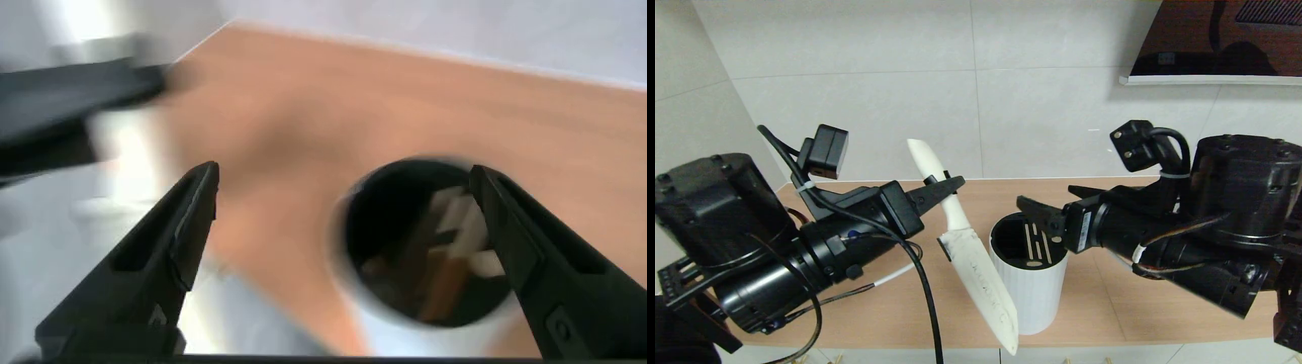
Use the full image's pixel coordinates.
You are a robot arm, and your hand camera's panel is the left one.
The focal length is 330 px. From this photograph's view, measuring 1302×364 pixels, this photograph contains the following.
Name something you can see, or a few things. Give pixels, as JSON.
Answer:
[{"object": "holder", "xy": [348, 273]}]

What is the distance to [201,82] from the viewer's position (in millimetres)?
935

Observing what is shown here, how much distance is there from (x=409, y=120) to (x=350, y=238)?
1.434 feet

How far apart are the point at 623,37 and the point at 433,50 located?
12.67 inches

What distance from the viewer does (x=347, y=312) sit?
43.6 centimetres

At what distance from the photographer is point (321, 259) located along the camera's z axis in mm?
495

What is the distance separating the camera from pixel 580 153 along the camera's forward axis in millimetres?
509

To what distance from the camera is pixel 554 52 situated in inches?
23.66

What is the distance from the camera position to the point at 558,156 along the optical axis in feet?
1.68

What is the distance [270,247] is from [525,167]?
0.42 m

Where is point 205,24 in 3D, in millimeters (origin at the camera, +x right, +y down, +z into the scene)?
(-358, -476, 1011)

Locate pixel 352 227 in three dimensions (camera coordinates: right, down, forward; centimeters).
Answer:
(2.5, 3.8, 27.2)

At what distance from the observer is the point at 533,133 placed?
21.84 inches

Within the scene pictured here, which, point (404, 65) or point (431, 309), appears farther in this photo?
point (404, 65)

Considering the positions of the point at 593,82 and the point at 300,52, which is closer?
the point at 593,82

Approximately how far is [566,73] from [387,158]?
377 mm

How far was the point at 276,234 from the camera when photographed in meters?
0.54

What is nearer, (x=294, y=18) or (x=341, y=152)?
(x=341, y=152)
